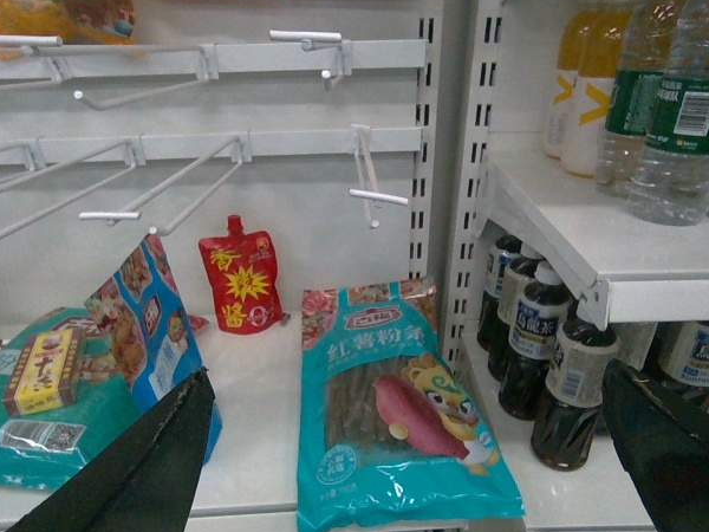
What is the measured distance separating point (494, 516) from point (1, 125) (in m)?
0.696

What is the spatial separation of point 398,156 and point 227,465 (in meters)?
0.435

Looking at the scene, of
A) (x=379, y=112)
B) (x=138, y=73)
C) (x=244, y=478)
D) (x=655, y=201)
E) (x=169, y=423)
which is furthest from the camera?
(x=379, y=112)

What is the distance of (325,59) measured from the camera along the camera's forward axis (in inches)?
21.82

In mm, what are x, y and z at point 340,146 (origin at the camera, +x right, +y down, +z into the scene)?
(-17, -151, 607)

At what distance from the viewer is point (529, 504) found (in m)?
0.494

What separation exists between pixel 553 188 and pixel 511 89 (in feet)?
0.601

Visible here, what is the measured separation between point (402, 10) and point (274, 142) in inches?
8.56

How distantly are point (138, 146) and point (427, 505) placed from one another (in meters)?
0.520

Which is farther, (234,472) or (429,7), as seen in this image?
(429,7)

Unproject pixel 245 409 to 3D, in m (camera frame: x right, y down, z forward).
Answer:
(-0.130, 0.170, 0.557)

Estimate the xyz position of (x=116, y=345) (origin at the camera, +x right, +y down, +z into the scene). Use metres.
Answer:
(-0.188, 0.063, 0.374)

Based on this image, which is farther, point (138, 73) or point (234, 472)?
point (138, 73)

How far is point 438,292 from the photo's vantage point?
78.4 centimetres

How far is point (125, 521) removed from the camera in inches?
2.63

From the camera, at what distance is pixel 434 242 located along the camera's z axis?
735 mm

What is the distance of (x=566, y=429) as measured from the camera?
50.5 centimetres

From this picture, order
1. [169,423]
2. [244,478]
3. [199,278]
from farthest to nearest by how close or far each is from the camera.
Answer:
1. [199,278]
2. [244,478]
3. [169,423]

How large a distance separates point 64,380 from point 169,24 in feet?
1.331

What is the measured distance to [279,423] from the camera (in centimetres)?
53.5

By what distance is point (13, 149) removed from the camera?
58.6 cm

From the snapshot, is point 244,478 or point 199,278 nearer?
point 244,478

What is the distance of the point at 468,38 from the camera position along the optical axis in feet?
1.971
